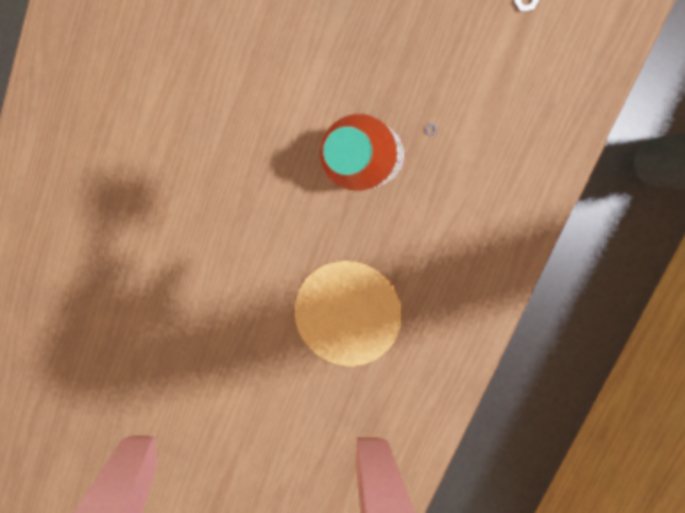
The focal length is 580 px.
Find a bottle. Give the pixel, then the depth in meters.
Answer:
(357,152), 0.373 meters

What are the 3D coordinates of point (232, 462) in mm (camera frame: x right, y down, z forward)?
(-119, 220, 613)

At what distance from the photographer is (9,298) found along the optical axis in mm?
627

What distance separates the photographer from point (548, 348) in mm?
1158

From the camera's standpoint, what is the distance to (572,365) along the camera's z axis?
3.792 ft

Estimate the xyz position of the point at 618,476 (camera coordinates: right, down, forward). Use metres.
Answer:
(0.434, 0.350, 0.959)

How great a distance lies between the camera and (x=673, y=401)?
35.44 inches

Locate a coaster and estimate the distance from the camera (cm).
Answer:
[348,312], 56.5 cm

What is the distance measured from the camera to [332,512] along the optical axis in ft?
1.979

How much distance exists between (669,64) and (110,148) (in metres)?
0.960

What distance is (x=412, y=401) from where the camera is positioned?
572 millimetres

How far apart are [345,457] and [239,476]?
0.389 ft

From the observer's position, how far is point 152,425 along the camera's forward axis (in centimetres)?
62.2

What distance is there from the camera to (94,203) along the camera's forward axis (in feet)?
1.947
